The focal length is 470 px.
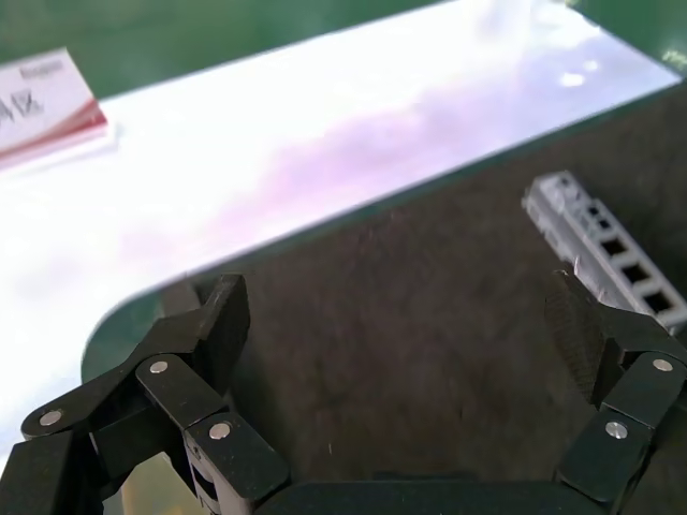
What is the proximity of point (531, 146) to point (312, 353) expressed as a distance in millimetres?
261

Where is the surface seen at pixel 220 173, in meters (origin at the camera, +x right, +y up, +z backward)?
(-0.122, 0.084, -0.472)

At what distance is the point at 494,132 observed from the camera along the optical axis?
529mm

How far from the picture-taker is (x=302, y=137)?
0.511 metres

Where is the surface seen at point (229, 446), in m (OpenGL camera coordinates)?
(-0.020, -0.033, -0.082)

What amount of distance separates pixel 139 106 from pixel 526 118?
1.434 feet

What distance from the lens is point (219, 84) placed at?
539 mm

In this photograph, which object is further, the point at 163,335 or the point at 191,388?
the point at 163,335

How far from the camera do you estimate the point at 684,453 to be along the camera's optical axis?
0.317 feet

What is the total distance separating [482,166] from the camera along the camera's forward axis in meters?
0.390

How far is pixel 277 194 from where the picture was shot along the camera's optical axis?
0.462 meters

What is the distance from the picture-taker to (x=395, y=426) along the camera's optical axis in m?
0.269

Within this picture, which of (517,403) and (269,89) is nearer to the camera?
(517,403)

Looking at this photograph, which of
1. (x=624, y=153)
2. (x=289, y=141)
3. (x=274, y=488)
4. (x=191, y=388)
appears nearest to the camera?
(x=274, y=488)

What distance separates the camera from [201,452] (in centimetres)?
8.3

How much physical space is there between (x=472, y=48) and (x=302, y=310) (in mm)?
463

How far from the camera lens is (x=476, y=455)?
0.838 ft

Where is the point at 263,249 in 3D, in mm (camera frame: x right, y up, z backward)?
(-61, 6, -363)

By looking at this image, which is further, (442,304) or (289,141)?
(289,141)

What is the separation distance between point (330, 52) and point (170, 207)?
293 mm

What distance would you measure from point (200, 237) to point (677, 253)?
1.258 ft

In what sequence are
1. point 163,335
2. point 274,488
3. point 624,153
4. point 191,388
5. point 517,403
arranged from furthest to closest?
point 624,153 > point 517,403 > point 163,335 > point 191,388 > point 274,488

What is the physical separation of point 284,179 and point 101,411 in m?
0.392
